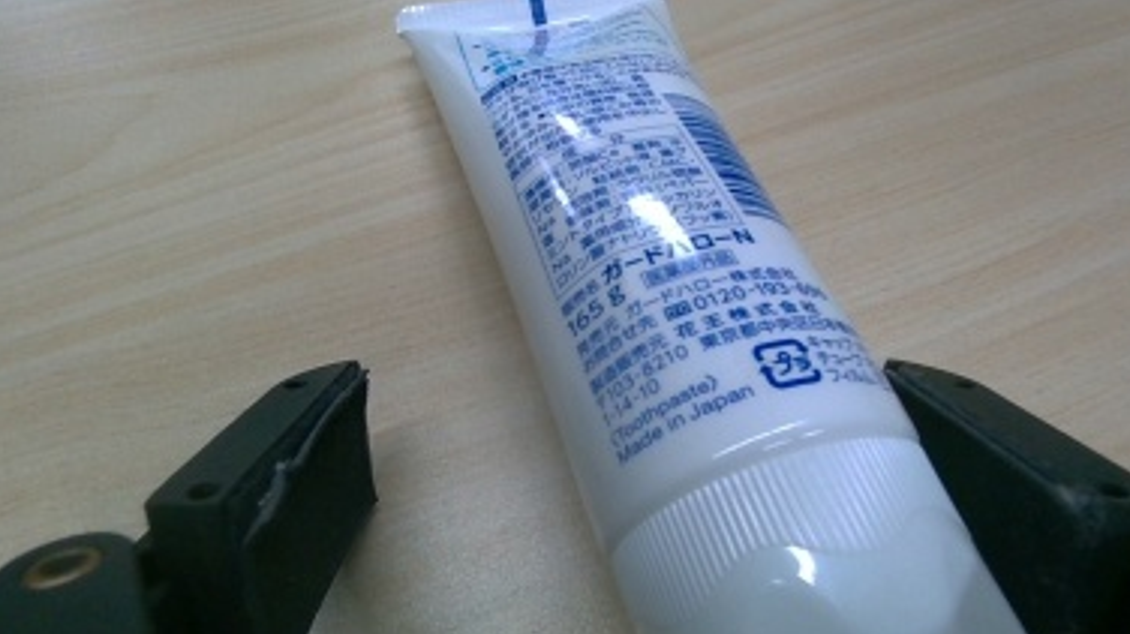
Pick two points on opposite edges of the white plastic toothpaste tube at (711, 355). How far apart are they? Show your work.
True span ~ 3.7 cm
Opposite edges: (563, 437), (827, 293)
Apparent span = sqrt((827 - 563)**2 + (437 - 293)**2) = 301 px
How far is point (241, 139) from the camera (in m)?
0.14
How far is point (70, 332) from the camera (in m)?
0.12
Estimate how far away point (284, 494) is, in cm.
6.7
